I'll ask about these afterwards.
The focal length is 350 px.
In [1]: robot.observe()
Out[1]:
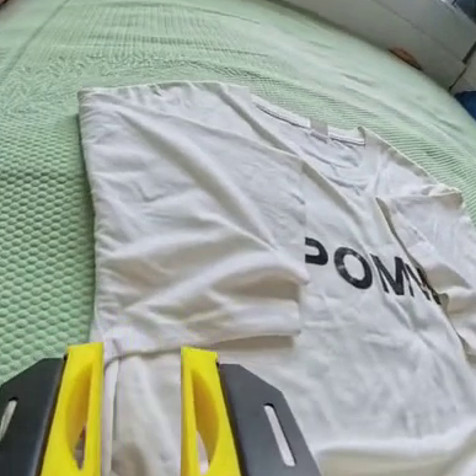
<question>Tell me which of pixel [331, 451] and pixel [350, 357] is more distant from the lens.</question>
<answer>Pixel [350, 357].</answer>
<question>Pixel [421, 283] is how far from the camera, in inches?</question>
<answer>About 16 in.</answer>
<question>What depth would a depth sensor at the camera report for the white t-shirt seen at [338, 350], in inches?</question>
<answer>About 11 in.</answer>
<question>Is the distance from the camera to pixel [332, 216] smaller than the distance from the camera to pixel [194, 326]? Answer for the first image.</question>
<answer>No.</answer>
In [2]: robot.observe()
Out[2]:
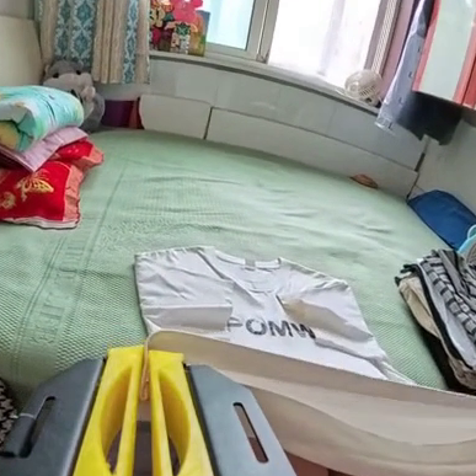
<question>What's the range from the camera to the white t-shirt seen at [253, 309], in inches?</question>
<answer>About 32 in.</answer>
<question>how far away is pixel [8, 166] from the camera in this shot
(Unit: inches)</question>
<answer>About 37 in.</answer>
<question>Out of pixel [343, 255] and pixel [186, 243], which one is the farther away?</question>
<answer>Pixel [343, 255].</answer>
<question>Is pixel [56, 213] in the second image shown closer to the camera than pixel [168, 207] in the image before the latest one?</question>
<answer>No.</answer>
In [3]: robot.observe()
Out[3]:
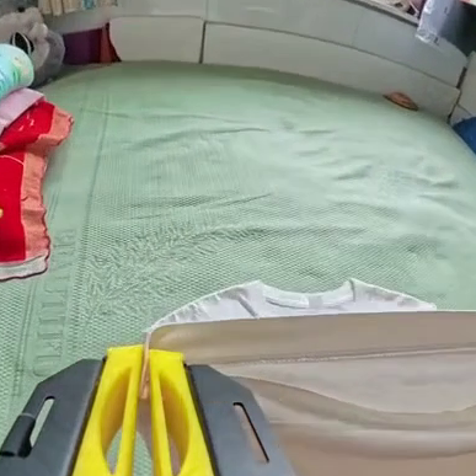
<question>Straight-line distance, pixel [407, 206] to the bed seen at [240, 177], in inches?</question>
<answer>About 19 in.</answer>
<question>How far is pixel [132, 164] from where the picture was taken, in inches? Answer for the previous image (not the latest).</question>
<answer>About 60 in.</answer>
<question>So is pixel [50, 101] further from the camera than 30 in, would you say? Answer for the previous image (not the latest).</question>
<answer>Yes.</answer>
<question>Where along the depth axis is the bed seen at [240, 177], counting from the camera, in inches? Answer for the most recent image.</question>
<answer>About 35 in.</answer>
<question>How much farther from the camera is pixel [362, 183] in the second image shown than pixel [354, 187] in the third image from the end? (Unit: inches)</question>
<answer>78 in.</answer>
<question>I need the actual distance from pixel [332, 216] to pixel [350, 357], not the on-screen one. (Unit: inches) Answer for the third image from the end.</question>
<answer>About 6 in.</answer>
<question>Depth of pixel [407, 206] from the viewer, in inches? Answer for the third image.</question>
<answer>About 38 in.</answer>
